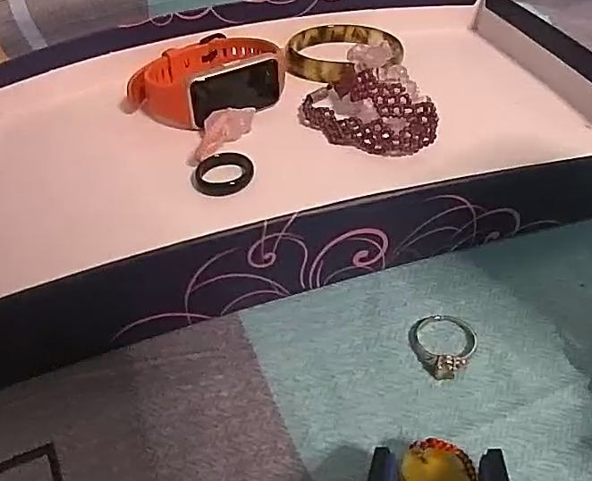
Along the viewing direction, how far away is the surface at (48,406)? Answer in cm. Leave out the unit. 14.1
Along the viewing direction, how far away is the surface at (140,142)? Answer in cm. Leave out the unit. 23.2
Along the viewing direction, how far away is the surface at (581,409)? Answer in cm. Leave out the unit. 12.9
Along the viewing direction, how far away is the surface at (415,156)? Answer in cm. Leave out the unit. 21.5
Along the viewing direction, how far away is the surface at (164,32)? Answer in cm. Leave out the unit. 27.6
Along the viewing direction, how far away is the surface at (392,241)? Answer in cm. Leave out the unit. 16.2
